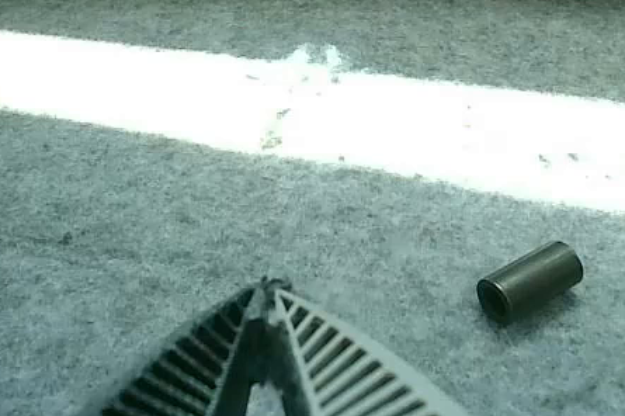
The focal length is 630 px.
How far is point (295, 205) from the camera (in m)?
0.260
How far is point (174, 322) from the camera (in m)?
0.228
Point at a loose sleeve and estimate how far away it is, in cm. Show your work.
Position in the image: (530, 284)
Edge pixels: (482, 309), (578, 256)
Size in pixels = sqrt((578 - 482)^2 + (309 - 256)^2) = 110 px
Actual size ≈ 3.8 cm
Depth = focal length * actual size / size in pixels = 630 * 3.8 / 110 = 21.8 cm
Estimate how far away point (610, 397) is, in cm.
21.0
